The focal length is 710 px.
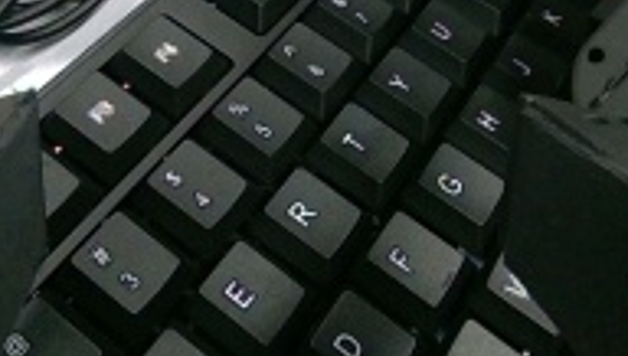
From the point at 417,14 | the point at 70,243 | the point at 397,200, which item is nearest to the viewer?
the point at 70,243

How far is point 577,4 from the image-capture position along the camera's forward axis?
175 mm

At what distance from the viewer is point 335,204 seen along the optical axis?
13.2cm

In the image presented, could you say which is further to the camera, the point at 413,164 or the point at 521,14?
the point at 521,14

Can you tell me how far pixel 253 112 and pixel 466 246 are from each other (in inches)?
1.84

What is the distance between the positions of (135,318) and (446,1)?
10.0cm

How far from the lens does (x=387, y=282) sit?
0.422 feet

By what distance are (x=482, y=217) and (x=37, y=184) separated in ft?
0.271

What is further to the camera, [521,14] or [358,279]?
[521,14]

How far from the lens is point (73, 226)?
0.120 meters

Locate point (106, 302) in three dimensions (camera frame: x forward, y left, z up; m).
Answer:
(0.113, 0.033, -0.020)

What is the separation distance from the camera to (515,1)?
173mm

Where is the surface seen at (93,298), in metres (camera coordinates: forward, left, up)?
(0.114, 0.036, -0.020)

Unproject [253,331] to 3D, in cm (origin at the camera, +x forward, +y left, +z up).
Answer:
(11.7, 1.0, -2.4)

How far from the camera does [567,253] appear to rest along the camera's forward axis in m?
0.088

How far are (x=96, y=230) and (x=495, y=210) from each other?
7.4cm

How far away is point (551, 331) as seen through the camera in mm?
133

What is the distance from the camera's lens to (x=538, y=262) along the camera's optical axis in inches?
3.73

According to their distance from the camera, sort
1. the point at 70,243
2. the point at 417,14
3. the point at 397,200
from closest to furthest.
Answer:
the point at 70,243 → the point at 397,200 → the point at 417,14

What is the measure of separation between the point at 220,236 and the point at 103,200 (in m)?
0.022

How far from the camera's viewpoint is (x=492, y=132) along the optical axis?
0.489 ft
